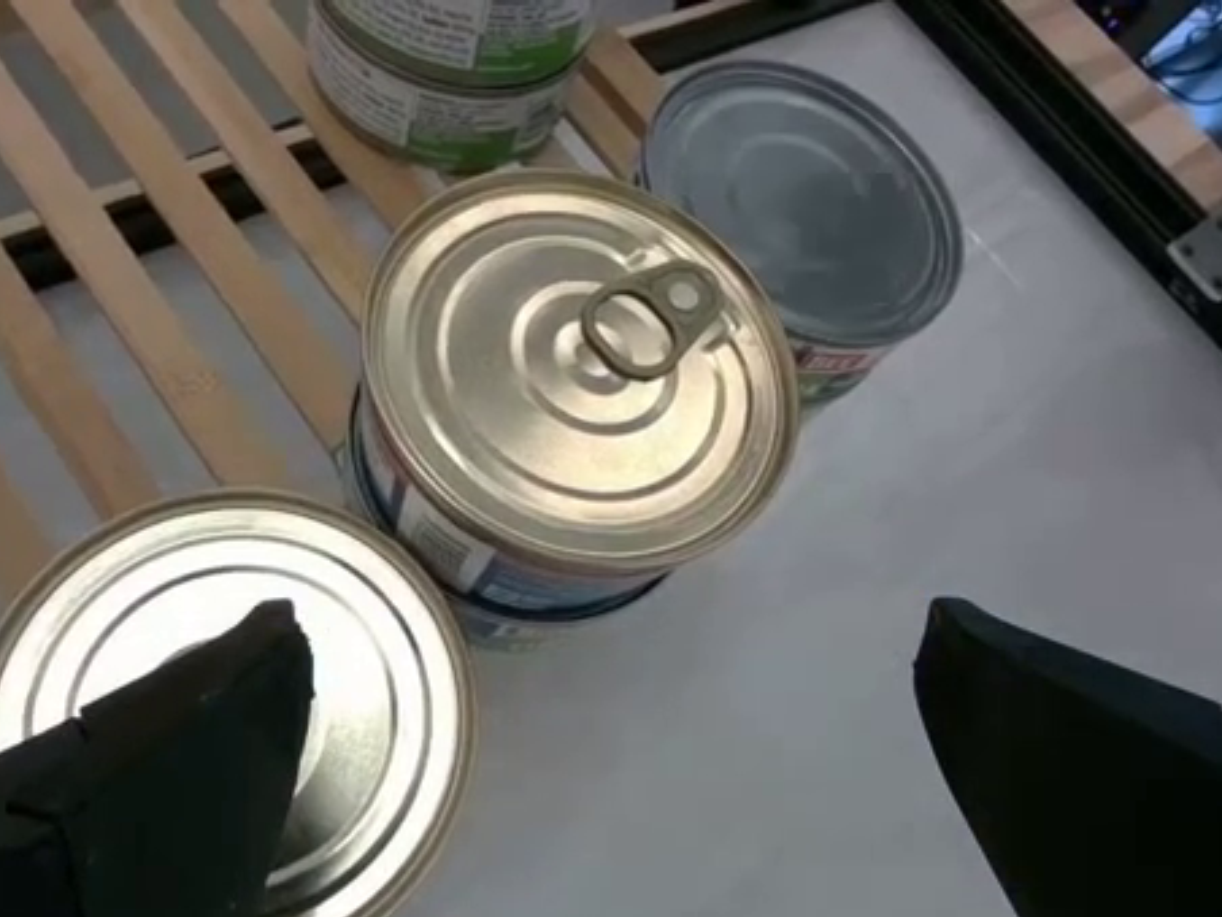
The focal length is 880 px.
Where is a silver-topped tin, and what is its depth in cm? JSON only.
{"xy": [166, 577], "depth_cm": 16.0}
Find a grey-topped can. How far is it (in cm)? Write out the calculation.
Position in the image: (779, 158)
Endpoints: (709, 69), (910, 337)
Span in the image = √((910 - 709)² + (337 - 69)²) = 335 px
Real span ≈ 8.8 cm
Depth = focal length · real span / span in the image = 880 · 8.8 / 335 = 23.1 cm
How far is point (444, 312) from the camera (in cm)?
16.6
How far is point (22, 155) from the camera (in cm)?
24.1
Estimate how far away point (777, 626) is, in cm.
43.5
